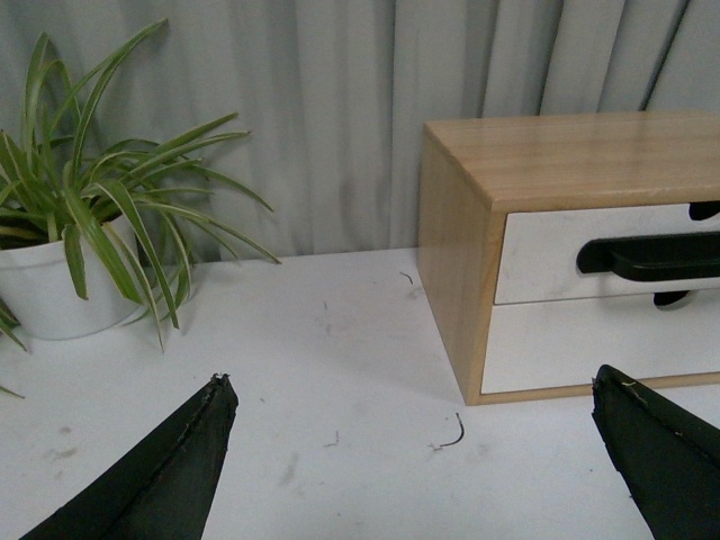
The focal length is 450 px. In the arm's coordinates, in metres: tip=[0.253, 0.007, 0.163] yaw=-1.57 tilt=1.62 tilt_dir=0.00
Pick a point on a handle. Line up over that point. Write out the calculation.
Handle: pixel (653, 257)
Spot straight below the gripper: below the image
Offset right in the image ~ 0.209 m
Offset up in the image ~ 0.215 m
Image right, in the arm's axes = (cos(yaw), sin(yaw)) = (cos(-1.57), sin(-1.57)) = (0.001, -1.000)
Image up, in the arm's axes = (-sin(yaw), cos(yaw)) = (1.000, 0.001)
Move = offset right * image right + offset up * image up = 0.209 * (0.001, -1.000) + 0.215 * (1.000, 0.001) = (0.215, -0.209) m
New position = tip + move = (0.253, 0.007) + (0.215, -0.209) = (0.468, -0.202) m
Distance to move = sqrt(0.215**2 + (-0.209)**2) = 0.300 m
Lined up already (within 0.02 m)? 0.300 >= 0.02, so no
